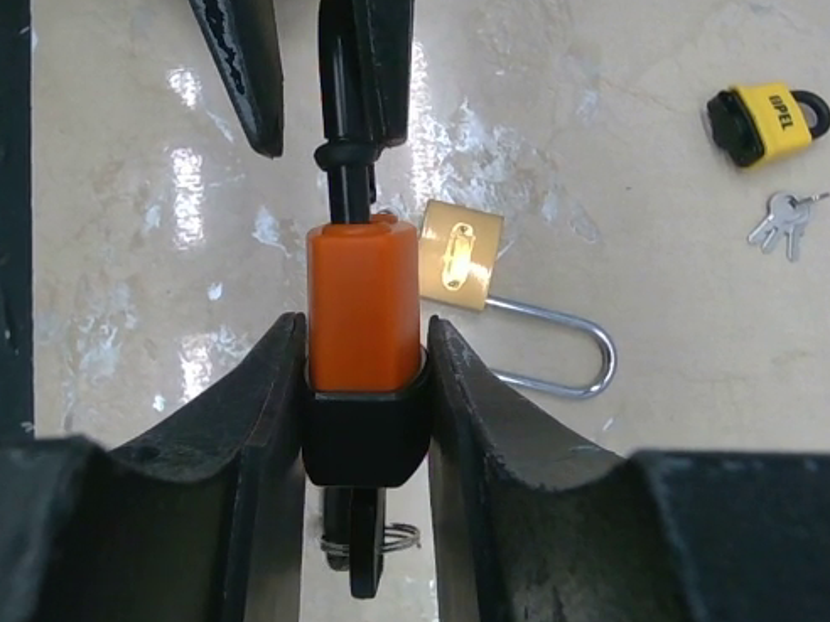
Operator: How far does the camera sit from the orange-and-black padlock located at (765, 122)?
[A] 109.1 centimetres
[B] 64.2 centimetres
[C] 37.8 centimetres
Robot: C
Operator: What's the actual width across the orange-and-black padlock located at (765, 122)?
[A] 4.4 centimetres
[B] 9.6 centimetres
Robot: A
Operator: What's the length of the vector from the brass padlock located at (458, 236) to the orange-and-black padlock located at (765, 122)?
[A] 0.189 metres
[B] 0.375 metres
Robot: A
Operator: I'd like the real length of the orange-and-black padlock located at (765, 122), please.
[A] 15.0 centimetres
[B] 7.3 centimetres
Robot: B
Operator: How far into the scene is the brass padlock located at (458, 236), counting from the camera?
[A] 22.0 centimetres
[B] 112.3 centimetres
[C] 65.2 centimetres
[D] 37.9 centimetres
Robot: D
